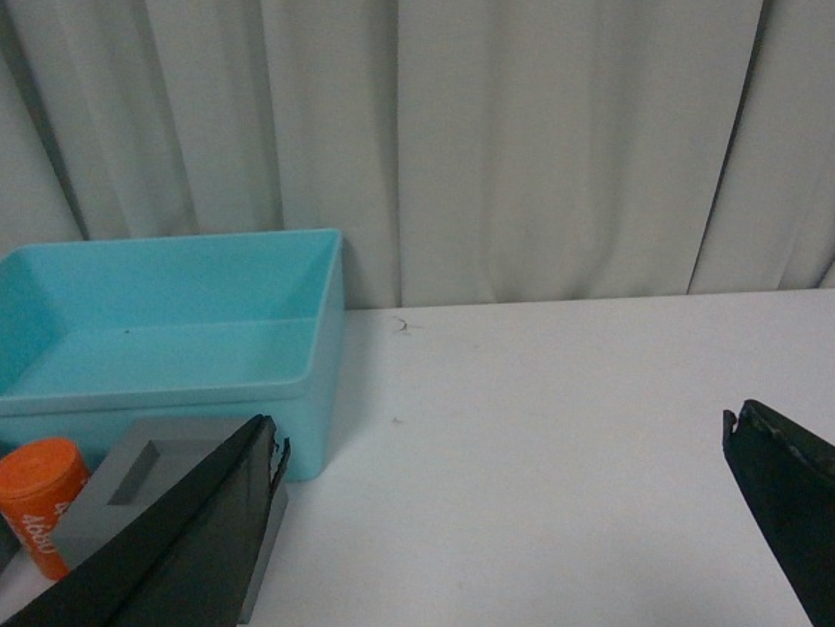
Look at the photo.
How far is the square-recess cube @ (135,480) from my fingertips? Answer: About 310 mm
